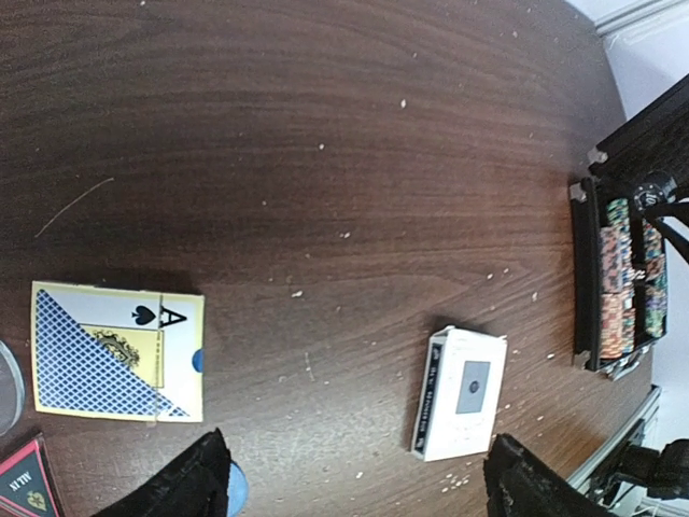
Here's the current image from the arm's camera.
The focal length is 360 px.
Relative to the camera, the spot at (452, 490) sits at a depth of 10.2 in.
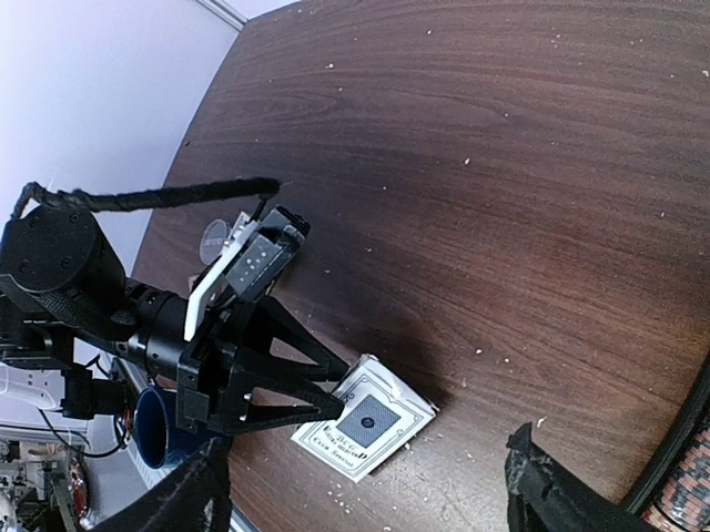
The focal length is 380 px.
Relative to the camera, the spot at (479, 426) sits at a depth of 9.3 in.
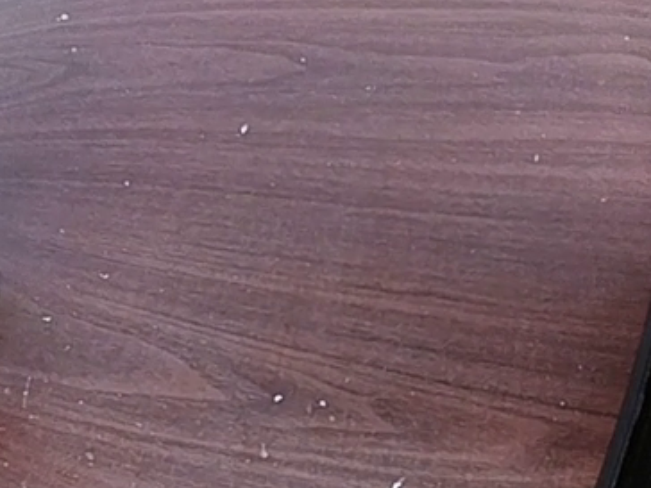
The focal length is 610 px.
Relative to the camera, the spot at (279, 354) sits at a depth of 10.8 in.
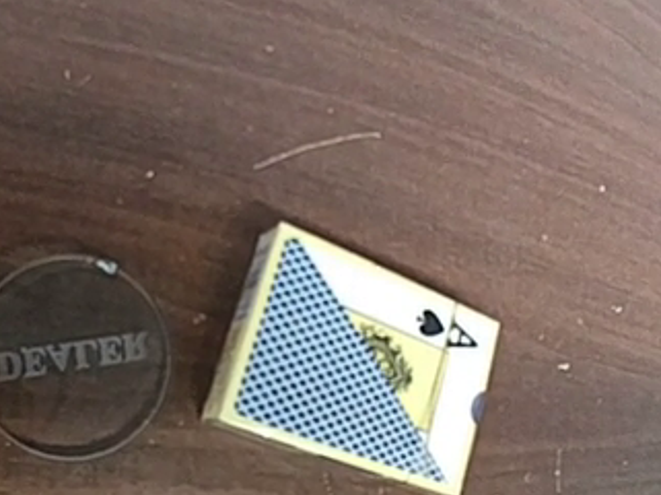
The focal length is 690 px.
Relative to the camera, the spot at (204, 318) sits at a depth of 8.6 in.
